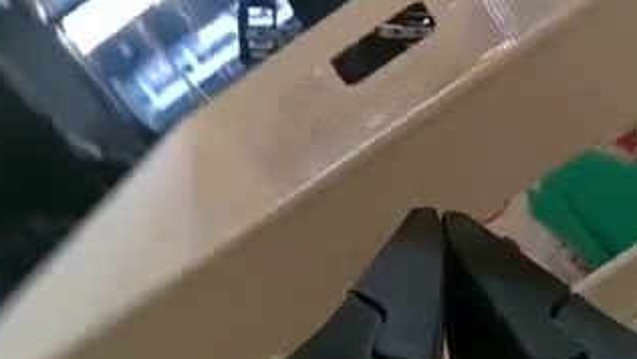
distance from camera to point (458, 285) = 86 mm
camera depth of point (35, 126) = 762 mm
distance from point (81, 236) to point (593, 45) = 233 mm
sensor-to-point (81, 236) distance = 286 mm
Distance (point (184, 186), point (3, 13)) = 3600 mm
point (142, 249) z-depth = 304 mm
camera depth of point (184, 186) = 383 mm
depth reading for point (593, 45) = 110 mm
